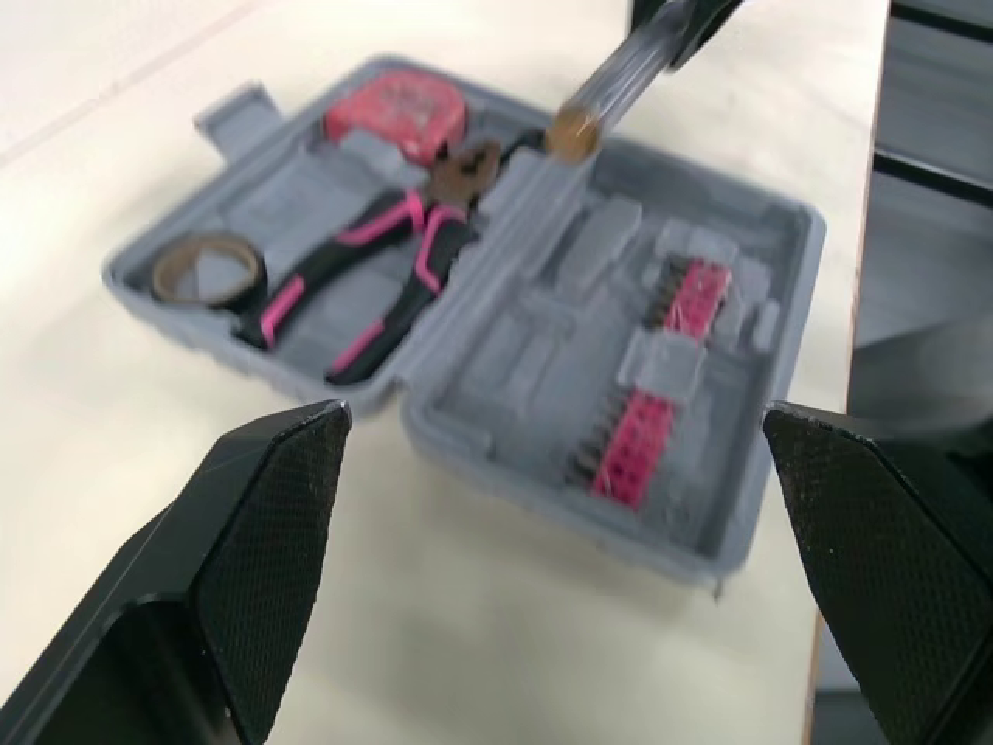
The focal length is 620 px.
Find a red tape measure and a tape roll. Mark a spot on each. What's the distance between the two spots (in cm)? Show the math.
Red tape measure: at (393, 104), depth ≈ 30.6 cm
Tape roll: at (208, 267), depth ≈ 24.3 cm
Gap in the image plane ≈ 11.1 cm
Depth gap = 30.6 - 24.3 = 6.3 cm
Total distance = √(gap in the image plane² + depth gap²) = √(11.1² + 6.3²) = 12.8 cm
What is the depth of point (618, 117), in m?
0.159
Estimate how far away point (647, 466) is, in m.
0.204
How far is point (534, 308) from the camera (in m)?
0.248
